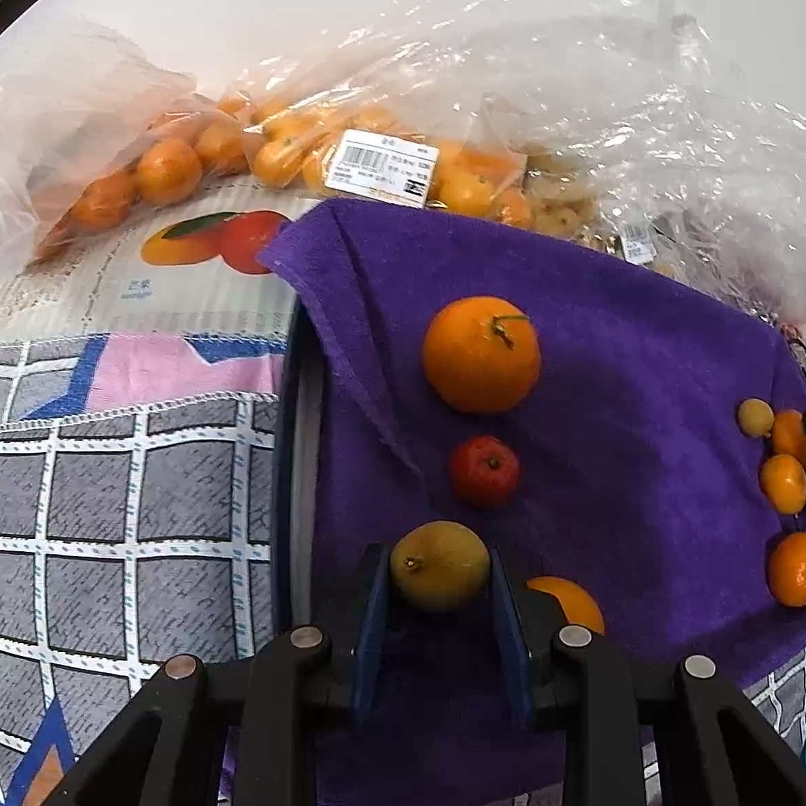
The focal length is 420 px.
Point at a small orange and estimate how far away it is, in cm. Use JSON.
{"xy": [481, 356], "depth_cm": 13.4}
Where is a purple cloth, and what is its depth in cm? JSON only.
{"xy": [637, 498], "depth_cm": 16.8}
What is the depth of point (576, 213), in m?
0.206
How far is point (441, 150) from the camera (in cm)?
18.0
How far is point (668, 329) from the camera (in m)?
0.213
